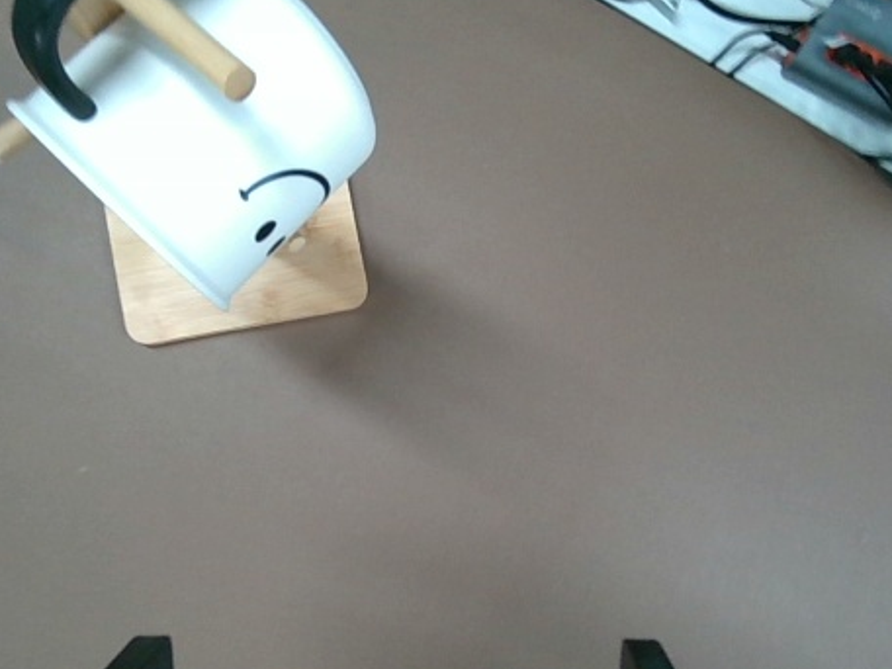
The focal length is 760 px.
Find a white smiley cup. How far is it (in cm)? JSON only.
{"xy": [214, 178], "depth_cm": 23.2}
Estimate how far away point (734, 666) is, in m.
0.53
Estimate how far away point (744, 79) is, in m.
0.56
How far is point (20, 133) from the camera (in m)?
0.28
